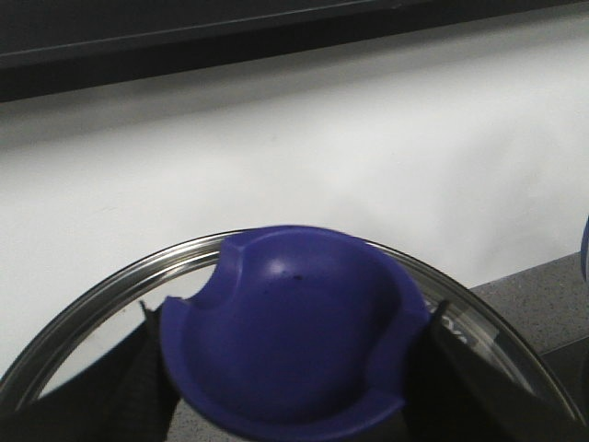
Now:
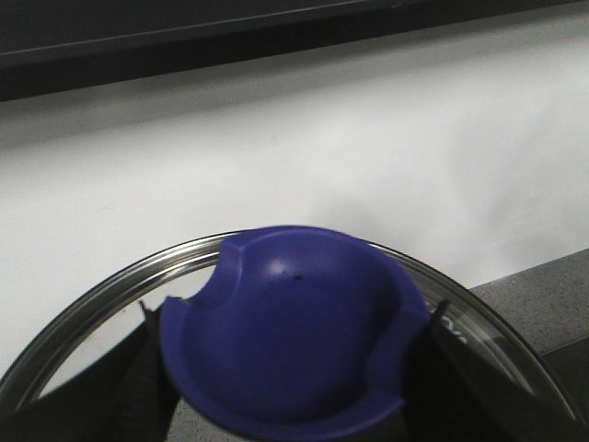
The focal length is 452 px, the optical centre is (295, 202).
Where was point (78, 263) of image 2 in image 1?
[78, 263]
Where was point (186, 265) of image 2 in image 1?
[186, 264]
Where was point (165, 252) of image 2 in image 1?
[165, 251]
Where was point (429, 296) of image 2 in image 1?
[429, 295]
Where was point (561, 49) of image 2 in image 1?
[563, 49]
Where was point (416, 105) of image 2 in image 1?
[417, 105]
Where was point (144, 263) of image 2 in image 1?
[144, 263]
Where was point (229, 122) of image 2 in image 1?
[230, 122]
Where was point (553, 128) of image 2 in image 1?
[554, 128]
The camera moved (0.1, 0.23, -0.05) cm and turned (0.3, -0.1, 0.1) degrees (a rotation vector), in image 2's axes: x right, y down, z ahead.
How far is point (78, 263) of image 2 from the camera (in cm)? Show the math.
Same point in image 1: (78, 263)
Lens distortion: small
Corrected for the turn = (78, 263) rotated by (-0.3, 0.1, -0.1) degrees = (79, 266)
Parallax in y = 266 - 263 = 3 px, too small to triangulate
Estimated depth: about 34.3 cm
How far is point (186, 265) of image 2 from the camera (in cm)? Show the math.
Same point in image 1: (186, 264)
Lens distortion: small
Corrected for the turn = (186, 264) rotated by (-0.3, 0.1, -0.1) degrees = (187, 267)
Parallax in y = 267 - 265 = 2 px, too small to triangulate
Estimated depth: about 18.7 cm
